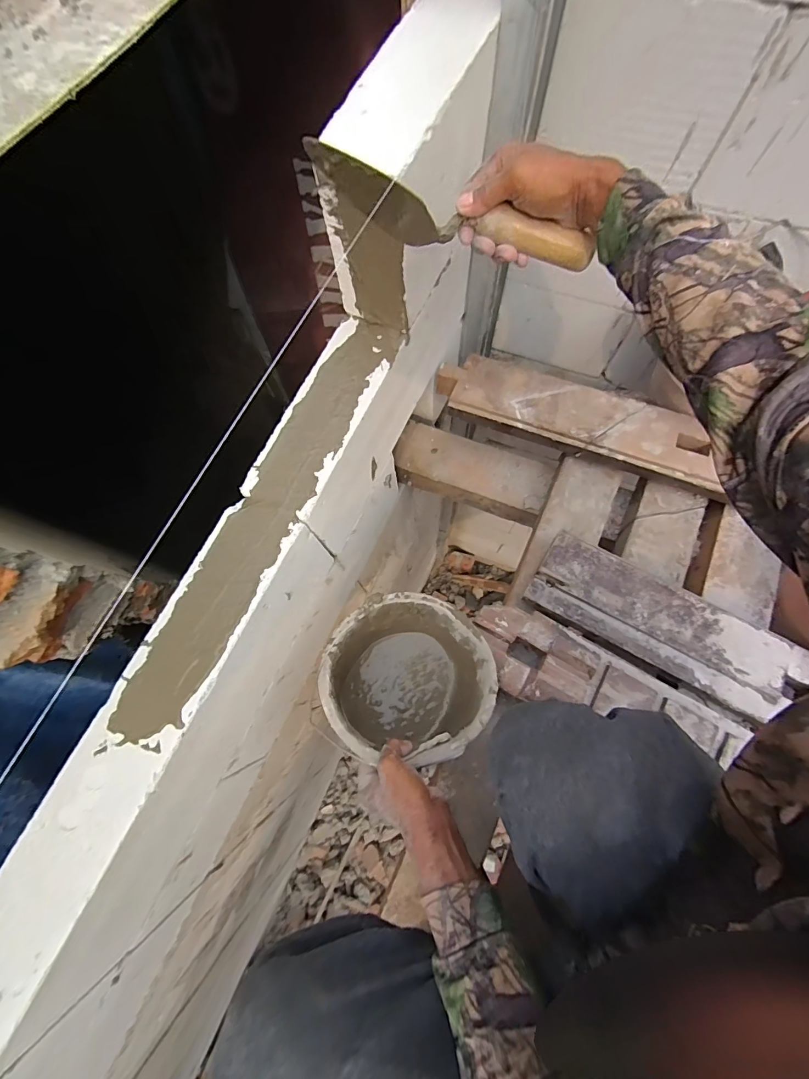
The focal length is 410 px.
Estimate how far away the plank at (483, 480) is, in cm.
89.3
